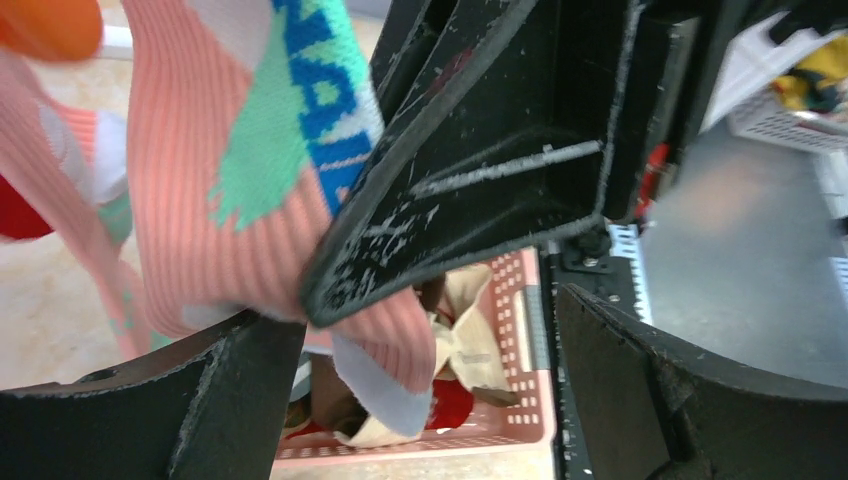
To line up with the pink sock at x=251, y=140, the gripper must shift left.
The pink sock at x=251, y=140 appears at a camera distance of 8.6 cm.
